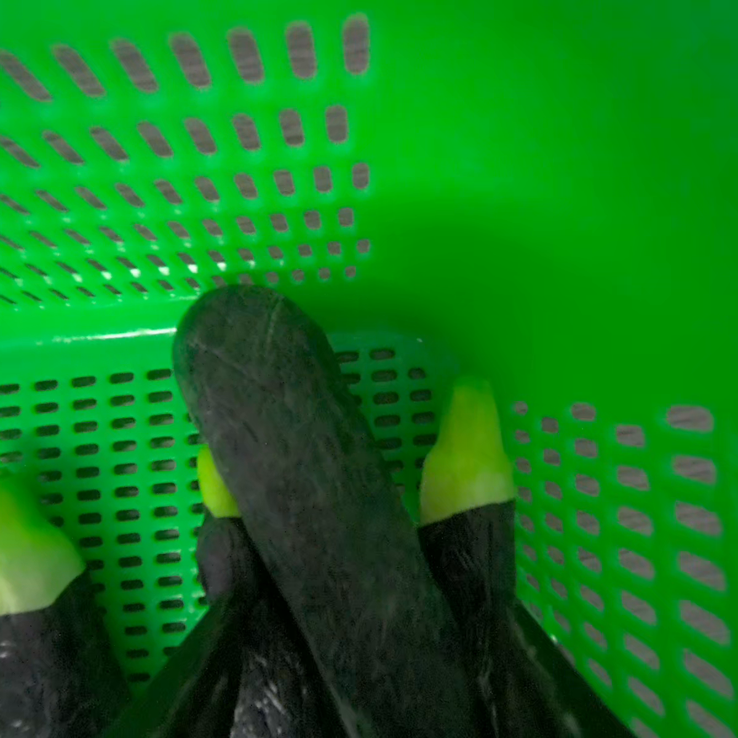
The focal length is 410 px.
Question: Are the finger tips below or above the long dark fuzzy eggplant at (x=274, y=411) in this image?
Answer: below

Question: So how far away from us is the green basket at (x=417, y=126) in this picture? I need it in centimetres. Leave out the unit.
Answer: 6.5

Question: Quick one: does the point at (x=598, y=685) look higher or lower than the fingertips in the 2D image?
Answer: lower

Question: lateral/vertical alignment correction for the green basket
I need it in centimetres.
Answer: right by 0.6 / up by 9.1

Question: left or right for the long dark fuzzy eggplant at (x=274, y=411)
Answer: left

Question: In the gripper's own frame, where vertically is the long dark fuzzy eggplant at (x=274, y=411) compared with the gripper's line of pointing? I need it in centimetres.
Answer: up by 4.9

